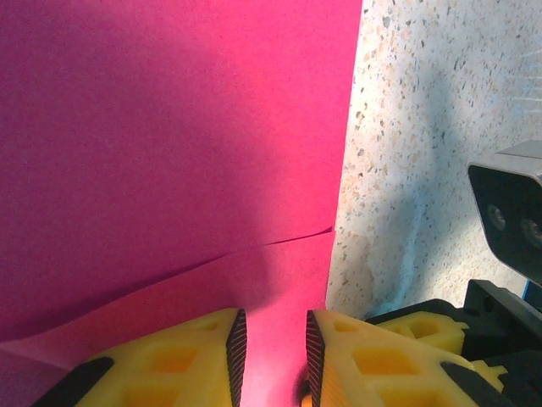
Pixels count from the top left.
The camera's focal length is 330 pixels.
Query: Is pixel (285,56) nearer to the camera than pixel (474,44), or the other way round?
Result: pixel (285,56)
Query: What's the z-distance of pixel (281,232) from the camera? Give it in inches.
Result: 4
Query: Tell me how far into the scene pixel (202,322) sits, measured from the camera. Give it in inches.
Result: 3
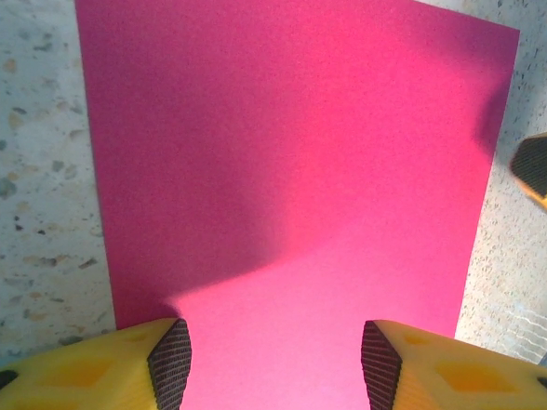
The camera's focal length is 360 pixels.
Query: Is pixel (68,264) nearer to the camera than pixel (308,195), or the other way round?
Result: pixel (68,264)
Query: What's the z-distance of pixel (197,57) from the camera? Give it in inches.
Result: 3
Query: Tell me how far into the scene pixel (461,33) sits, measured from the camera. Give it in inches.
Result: 5
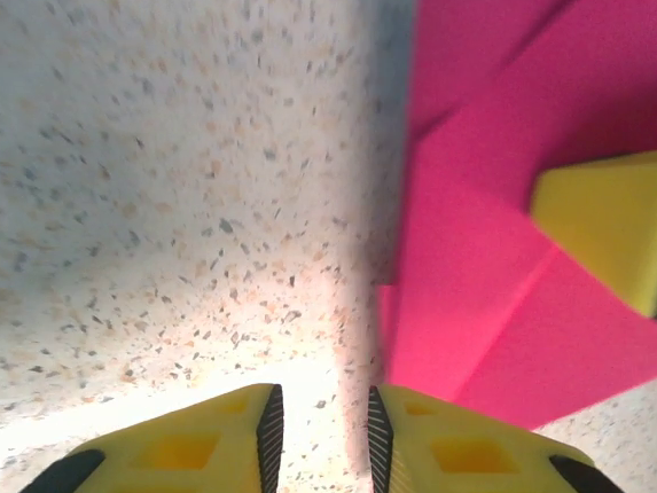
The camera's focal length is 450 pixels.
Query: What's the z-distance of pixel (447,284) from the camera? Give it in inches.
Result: 5
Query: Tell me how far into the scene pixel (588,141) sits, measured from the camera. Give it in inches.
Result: 5
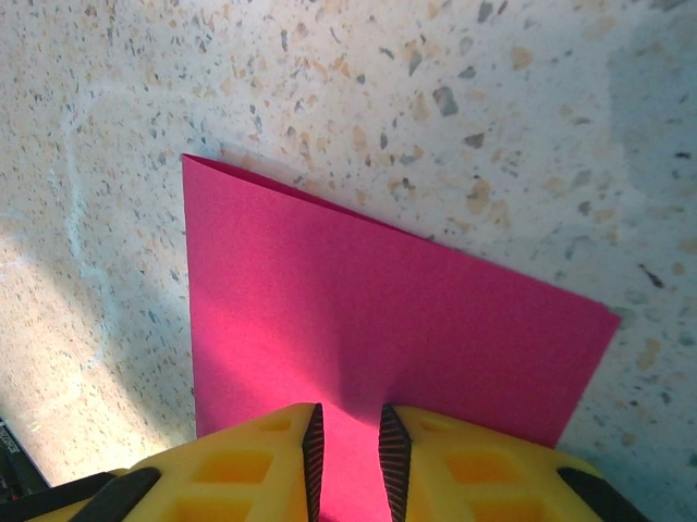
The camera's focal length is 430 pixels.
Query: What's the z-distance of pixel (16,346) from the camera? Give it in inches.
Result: 11
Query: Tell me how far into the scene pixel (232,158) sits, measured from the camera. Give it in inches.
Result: 4
